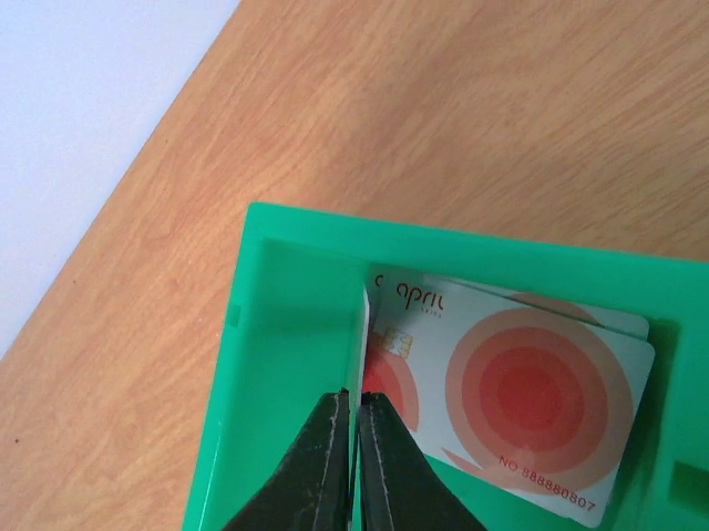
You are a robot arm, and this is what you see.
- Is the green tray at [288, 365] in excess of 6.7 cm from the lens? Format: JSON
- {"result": true}
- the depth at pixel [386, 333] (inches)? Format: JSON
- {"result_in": 6.3}
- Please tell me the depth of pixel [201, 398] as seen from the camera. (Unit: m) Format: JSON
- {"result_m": 0.257}
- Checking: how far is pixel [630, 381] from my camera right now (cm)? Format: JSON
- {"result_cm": 11.5}
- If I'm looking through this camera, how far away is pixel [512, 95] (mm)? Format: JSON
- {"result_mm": 170}
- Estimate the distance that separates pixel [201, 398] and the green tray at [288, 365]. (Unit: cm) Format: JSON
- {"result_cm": 13.9}
